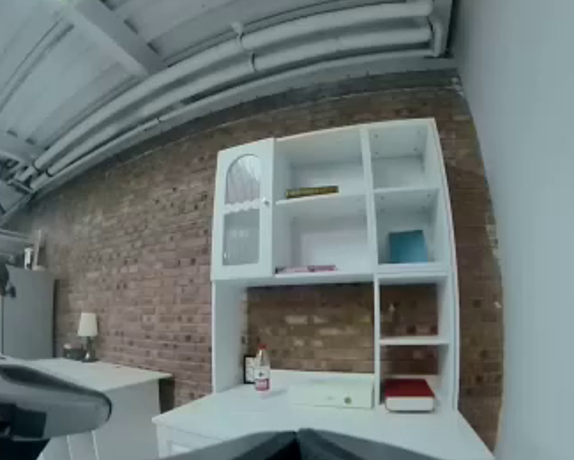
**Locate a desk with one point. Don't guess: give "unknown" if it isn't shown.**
(331, 411)

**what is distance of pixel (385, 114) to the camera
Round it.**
Roughly 150 cm from the viewpoint.

